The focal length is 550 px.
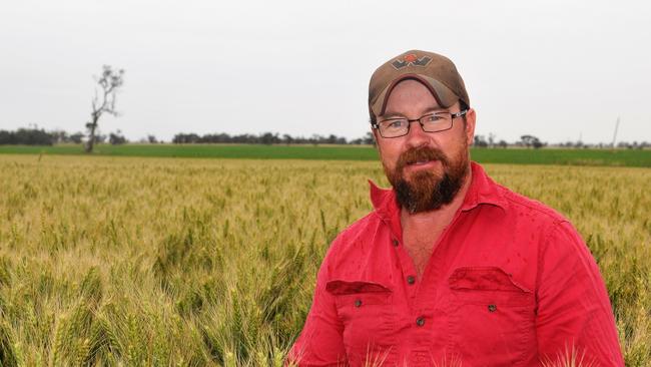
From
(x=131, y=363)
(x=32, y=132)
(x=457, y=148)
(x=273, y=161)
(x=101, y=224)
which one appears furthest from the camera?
(x=32, y=132)

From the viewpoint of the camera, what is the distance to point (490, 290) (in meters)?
1.63

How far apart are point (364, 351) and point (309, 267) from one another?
108cm

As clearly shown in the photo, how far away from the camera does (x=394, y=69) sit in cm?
180

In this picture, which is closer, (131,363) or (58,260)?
(131,363)

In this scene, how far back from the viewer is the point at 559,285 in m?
1.54

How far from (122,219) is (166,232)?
2.47 feet

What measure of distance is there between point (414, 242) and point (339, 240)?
11.5 inches

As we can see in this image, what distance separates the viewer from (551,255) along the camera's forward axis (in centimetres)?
157

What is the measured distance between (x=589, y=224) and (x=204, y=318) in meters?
2.92

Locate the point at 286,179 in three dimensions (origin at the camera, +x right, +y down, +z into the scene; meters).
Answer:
(-0.71, -0.06, 10.09)

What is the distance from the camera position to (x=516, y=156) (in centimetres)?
4181

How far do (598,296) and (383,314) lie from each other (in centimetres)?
63

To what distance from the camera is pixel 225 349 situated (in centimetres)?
166

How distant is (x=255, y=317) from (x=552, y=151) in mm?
60700

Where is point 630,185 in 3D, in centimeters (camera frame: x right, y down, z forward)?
(492, 2, 881)

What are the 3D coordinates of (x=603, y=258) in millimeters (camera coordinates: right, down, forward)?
(1508, 405, 2967)

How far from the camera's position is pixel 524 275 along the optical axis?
1.61 meters

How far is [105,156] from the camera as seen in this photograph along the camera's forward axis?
1578 inches

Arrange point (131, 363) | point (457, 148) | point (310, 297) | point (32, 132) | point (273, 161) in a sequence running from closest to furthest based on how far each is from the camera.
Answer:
point (131, 363) < point (457, 148) < point (310, 297) < point (273, 161) < point (32, 132)

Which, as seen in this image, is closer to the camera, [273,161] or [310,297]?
[310,297]

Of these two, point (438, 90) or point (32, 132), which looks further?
point (32, 132)

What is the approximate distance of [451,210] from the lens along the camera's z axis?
188cm
